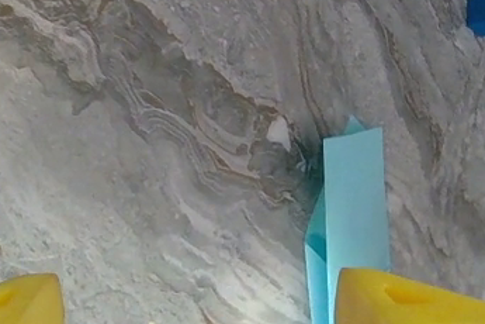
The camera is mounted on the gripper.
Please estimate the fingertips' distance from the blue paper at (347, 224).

250 millimetres from the fingertips.

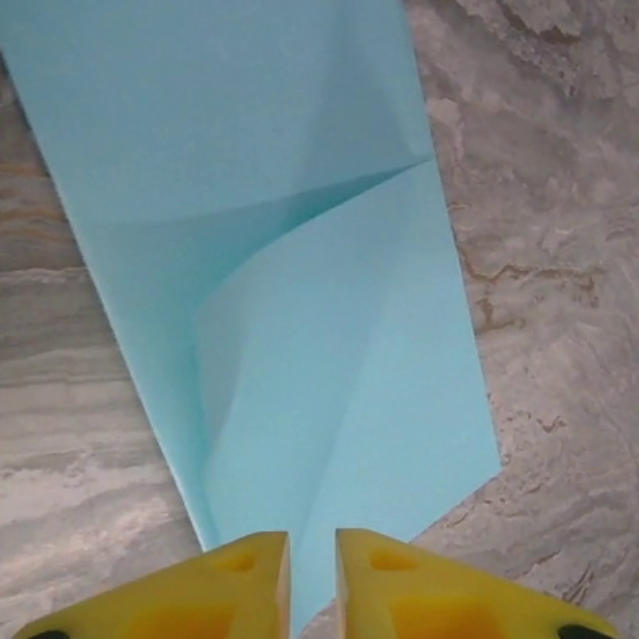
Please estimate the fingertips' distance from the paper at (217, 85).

98 millimetres from the fingertips.

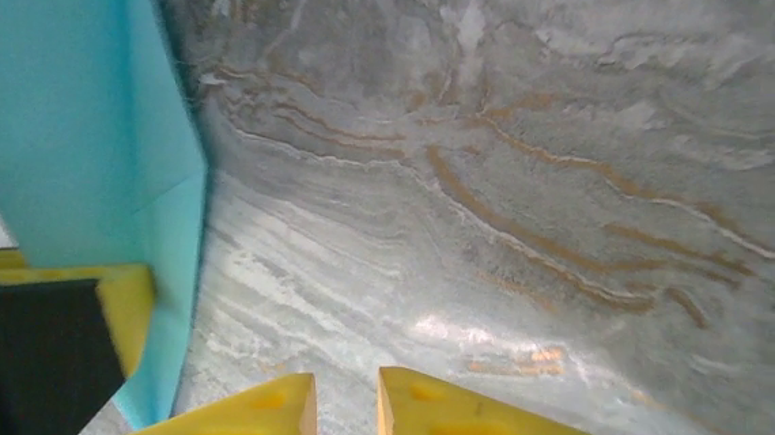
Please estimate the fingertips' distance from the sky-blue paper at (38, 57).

138 millimetres from the fingertips.

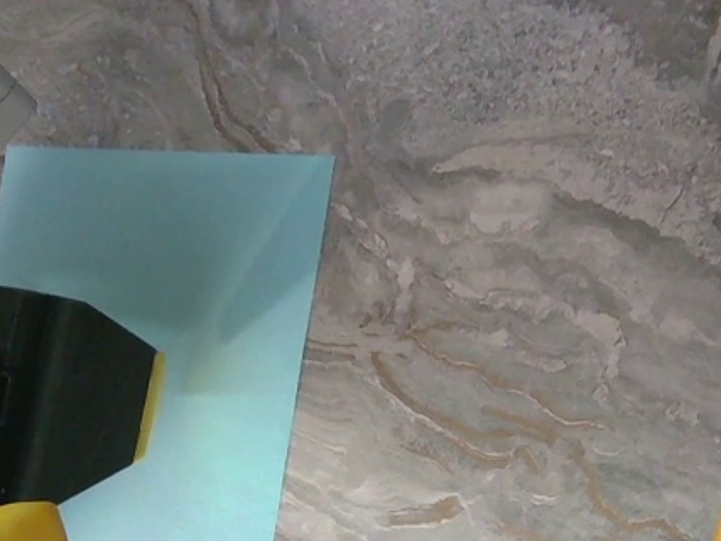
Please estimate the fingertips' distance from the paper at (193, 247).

182 millimetres from the fingertips.

